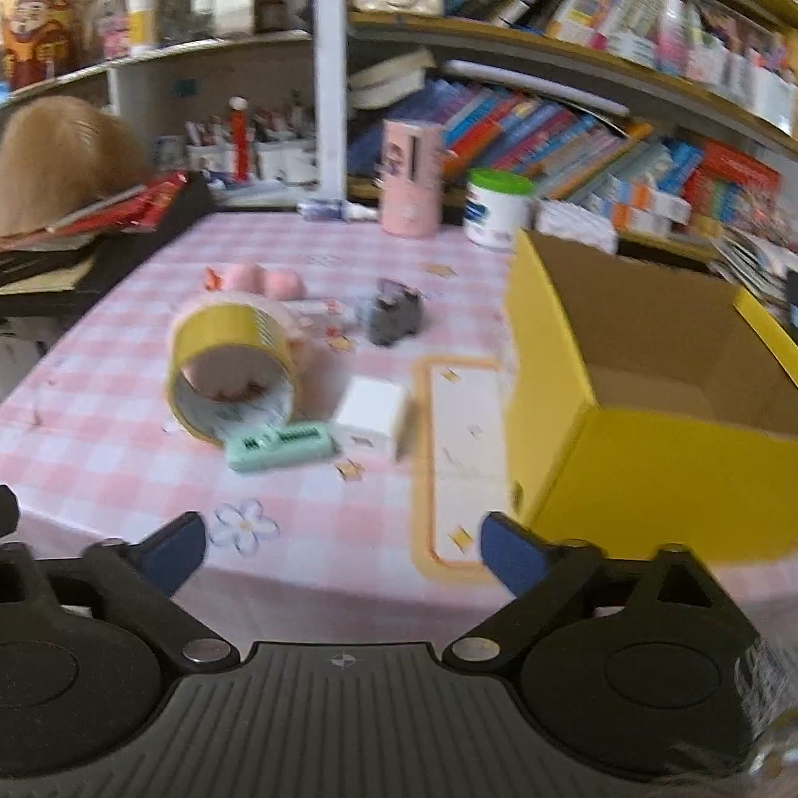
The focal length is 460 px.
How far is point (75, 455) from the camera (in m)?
0.294
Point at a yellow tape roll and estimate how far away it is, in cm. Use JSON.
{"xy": [232, 375], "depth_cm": 31.8}
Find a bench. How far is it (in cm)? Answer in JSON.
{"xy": [112, 430], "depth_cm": 31.4}
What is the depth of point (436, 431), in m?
0.316
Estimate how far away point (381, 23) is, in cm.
47.7
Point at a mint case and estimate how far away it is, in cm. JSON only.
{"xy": [280, 447], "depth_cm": 28.5}
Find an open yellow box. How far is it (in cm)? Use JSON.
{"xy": [664, 455], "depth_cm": 16.9}
